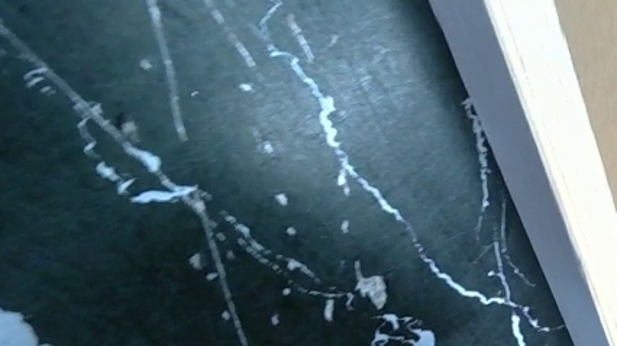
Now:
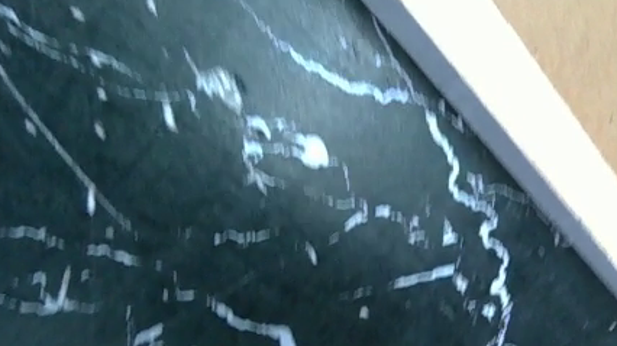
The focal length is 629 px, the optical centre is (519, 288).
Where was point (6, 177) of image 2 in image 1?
out of view
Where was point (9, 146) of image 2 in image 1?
[202, 331]
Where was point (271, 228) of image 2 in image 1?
out of view
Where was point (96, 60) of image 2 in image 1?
[289, 265]
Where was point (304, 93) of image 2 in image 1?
[430, 296]
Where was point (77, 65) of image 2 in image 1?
[274, 269]
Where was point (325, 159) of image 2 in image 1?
out of view
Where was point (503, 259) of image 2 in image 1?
out of view
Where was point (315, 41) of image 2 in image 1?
[449, 257]
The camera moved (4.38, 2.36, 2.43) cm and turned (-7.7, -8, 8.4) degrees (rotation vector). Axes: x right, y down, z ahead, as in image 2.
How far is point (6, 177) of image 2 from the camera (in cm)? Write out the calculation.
Same point in image 1: out of view, so can't triangulate
Depth ≈ 10.8 cm
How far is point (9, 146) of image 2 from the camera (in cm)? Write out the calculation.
Same point in image 1: (202, 331)
Lens distortion: too large to triangulate
Depth ≈ 10.7 cm
